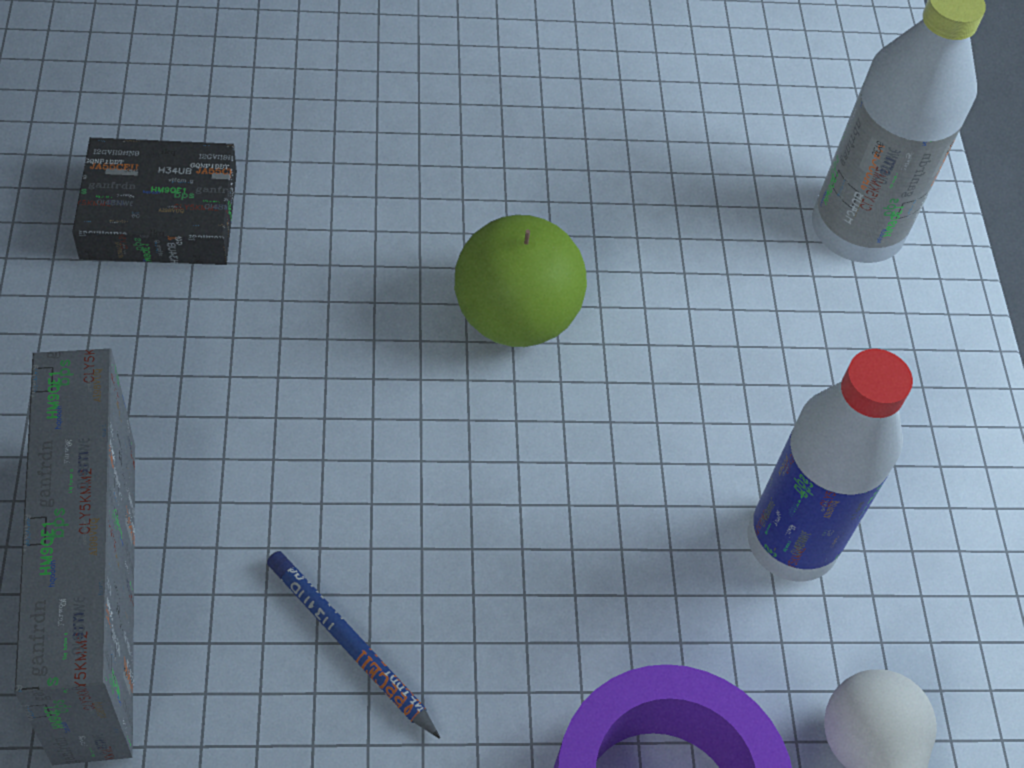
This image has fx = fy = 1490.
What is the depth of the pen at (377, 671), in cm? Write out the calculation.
True span ≈ 13.0 cm
Opposite edges: (271, 554), (439, 738)
Span in pixels = sqrt((439 - 271)^2 + (738 - 554)^2) = 249 px
Depth = focal length * true span / span in pixels = 1490 * 13.0 / 249 = 77.8 cm
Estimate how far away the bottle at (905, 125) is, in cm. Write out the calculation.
True span ≈ 6.0 cm
Opposite edges: (854, 105), (952, 144)
Span in pixels = sqrt((952 - 854)^2 + (144 - 105)^2) = 105 px
Depth = focal length * true span / span in pixels = 1490 * 6.0 / 105 = 85.1 cm
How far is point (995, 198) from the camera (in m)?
1.790
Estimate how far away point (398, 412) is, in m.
0.841
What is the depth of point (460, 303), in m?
0.845
